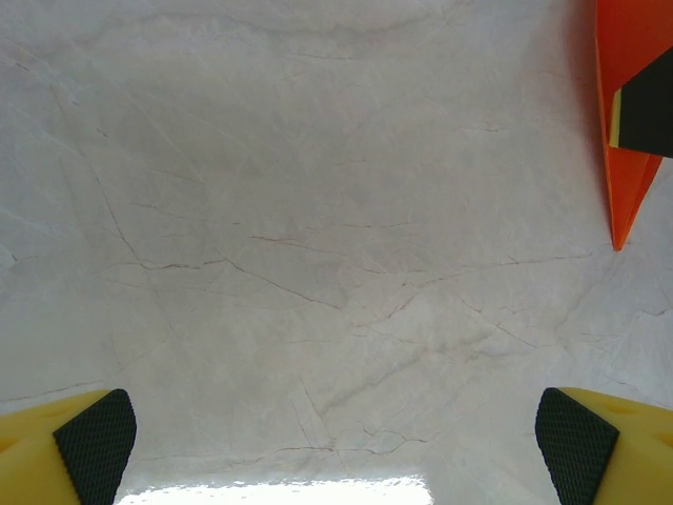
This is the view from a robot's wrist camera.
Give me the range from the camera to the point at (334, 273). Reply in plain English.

Looking through the camera, the point at (334, 273) is about 0.206 meters away.

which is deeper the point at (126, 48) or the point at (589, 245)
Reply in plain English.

Given the point at (126, 48) and the point at (589, 245), the farther one from the lens is the point at (589, 245).

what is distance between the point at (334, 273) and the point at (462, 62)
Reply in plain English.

The point at (462, 62) lies at a distance from the point at (334, 273) of about 0.149 meters.

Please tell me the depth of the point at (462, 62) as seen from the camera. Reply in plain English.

The camera sees the point at (462, 62) at a depth of 0.243 meters.

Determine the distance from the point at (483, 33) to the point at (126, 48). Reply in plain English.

The actual distance between the point at (483, 33) and the point at (126, 48) is close to 0.201 meters.

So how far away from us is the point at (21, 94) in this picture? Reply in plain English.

The distance between the lens and the point at (21, 94) is 0.169 meters.

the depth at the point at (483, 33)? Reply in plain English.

The point at (483, 33) lies at roughly 0.250 meters from the camera.

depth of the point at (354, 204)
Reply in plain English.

Looking through the camera, the point at (354, 204) is about 0.213 meters away.

